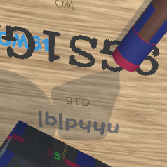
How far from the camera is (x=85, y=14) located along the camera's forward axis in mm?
245

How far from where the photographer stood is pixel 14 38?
0.862 feet

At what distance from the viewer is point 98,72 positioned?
0.268 metres

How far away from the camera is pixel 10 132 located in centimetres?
31.0

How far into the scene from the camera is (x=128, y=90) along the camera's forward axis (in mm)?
272
